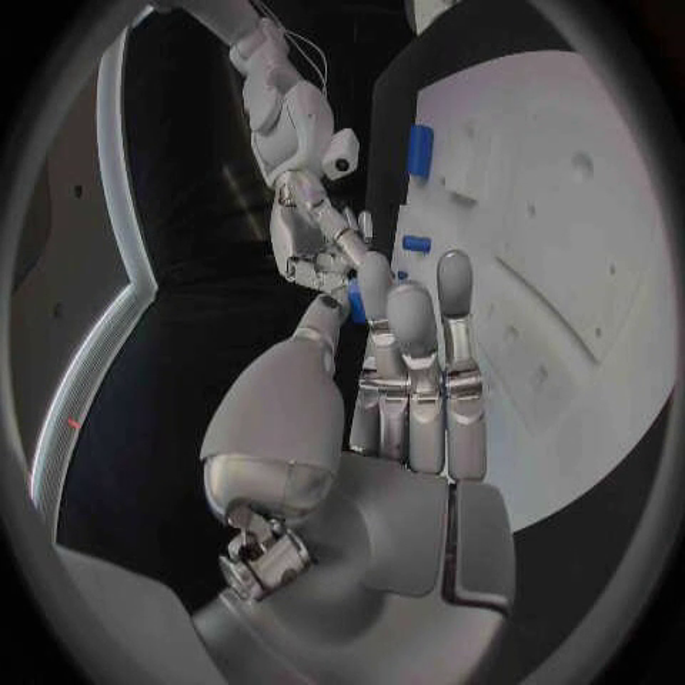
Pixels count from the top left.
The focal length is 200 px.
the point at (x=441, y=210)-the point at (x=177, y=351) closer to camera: The point at (x=441, y=210).
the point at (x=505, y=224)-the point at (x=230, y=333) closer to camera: The point at (x=505, y=224).
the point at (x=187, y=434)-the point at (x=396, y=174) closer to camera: The point at (x=396, y=174).
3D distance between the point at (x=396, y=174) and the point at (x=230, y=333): 116.2 cm.
